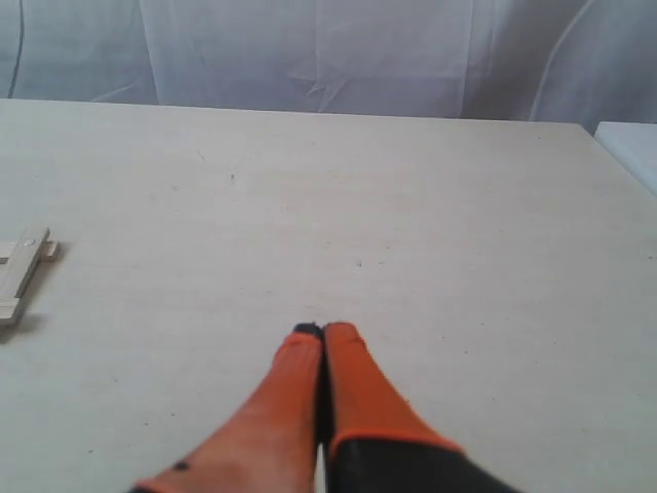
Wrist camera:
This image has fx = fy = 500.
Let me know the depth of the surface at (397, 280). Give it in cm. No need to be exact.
The surface at (397, 280) lies at roughly 40 cm from the camera.
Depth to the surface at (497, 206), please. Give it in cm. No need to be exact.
The surface at (497, 206) has a depth from the camera of 50 cm.
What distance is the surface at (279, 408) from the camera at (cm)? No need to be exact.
Measured from the camera, the surface at (279, 408) is 8 cm away.
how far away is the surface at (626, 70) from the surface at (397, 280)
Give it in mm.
Measured in 3D, the distance from the surface at (397, 280) to the surface at (626, 70) is 579 mm.
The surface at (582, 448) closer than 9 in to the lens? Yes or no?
no
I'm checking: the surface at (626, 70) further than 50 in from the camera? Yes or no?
no
